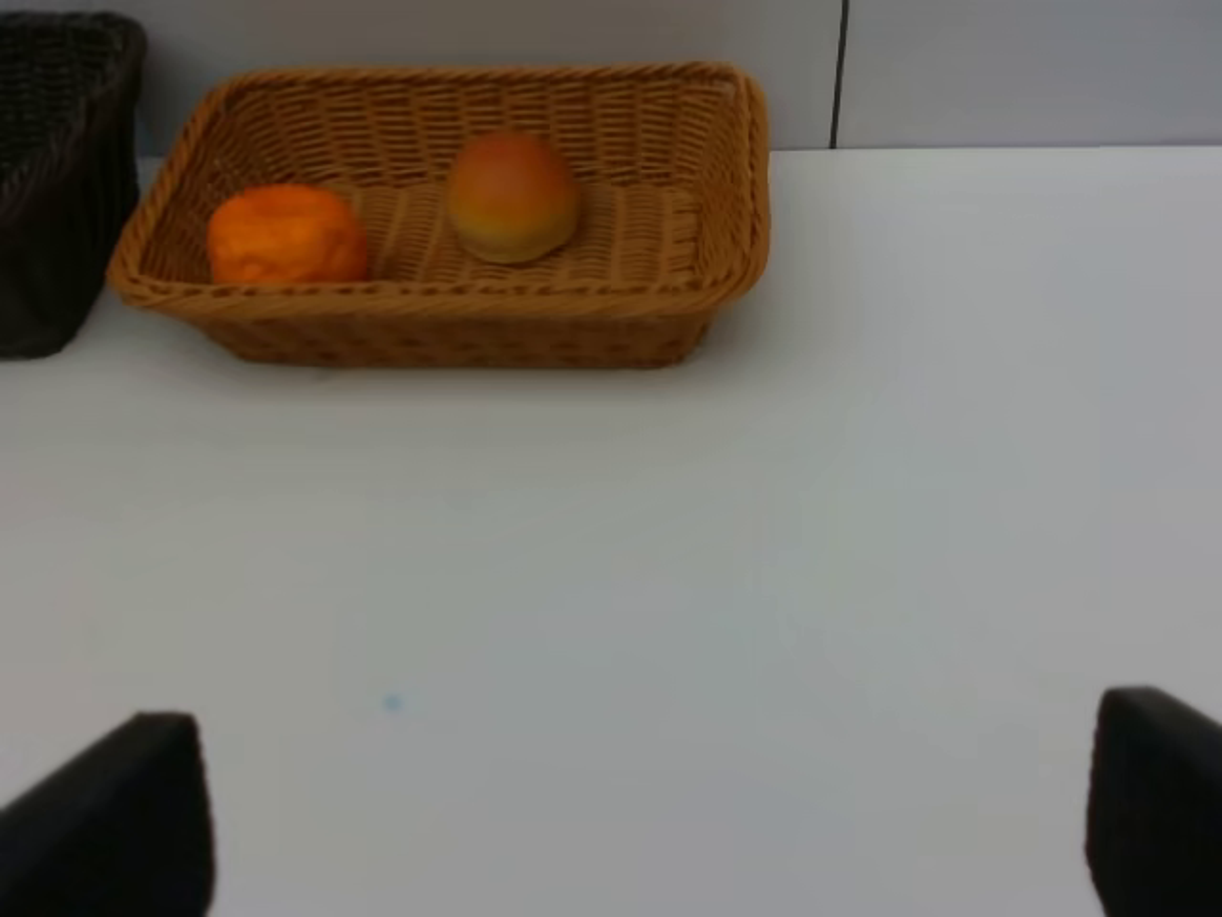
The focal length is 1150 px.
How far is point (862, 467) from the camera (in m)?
0.492
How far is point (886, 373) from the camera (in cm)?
52.9
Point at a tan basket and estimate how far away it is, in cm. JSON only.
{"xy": [663, 142], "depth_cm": 61.7}
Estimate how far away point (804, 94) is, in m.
0.628
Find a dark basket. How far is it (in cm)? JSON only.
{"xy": [69, 65], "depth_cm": 61.3}
